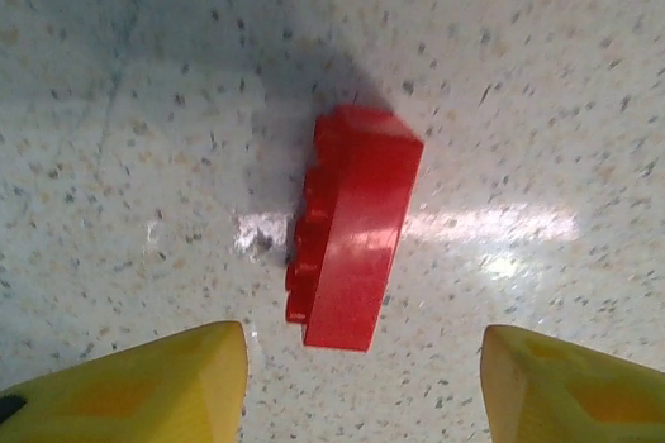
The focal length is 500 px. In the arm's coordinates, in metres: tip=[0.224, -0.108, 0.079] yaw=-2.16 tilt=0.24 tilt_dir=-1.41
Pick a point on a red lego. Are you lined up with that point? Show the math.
Red lego: pixel (357, 189)
Going straight down, the gripper lands at: (338, 256)
Gap right in the image ≈ 0.005 m
Gap up in the image ≈ 0.019 m
Image right, in the arm's axes = (cos(yaw), sin(yaw)) = (cos(-2.16), sin(-2.16)) = (-0.556, -0.831)
Image up, in the arm's axes = (-sin(yaw), cos(yaw)) = (0.831, -0.556)
Move = gap right × image right + gap up × image up = 0.005 × (-0.556, -0.831) + 0.019 × (0.831, -0.556) = (0.013, -0.015) m
Target = tip + move = (0.224, -0.108) + (0.013, -0.015) = (0.237, -0.123) m
Length of the move = √(0.013² + (-0.015)²) = 0.01985 m
Lined up (within 0.02 m)? 0.01985 < 0.02, so yes
